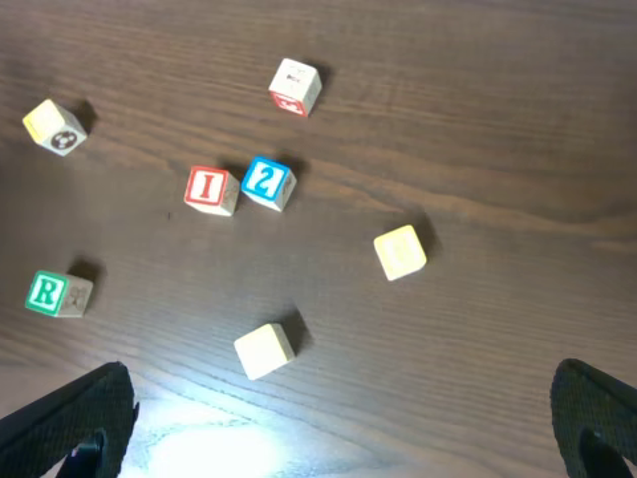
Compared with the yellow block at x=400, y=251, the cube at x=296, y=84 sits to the left in the photo.
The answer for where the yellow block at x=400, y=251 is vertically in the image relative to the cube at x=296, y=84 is down.
